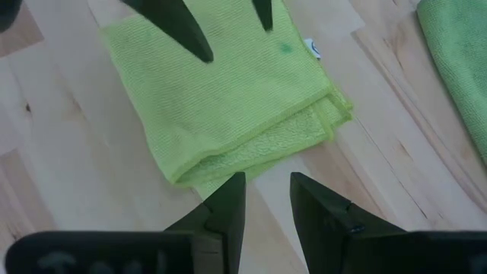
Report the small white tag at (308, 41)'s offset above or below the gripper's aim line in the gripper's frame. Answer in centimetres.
up by 6.0cm
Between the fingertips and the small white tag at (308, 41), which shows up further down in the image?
the fingertips
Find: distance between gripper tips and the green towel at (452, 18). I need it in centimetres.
25.9cm
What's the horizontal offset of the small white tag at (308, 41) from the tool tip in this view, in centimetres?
right by 4.7cm
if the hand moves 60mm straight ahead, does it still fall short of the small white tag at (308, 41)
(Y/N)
Y
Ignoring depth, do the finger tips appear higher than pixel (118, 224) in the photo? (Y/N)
Y
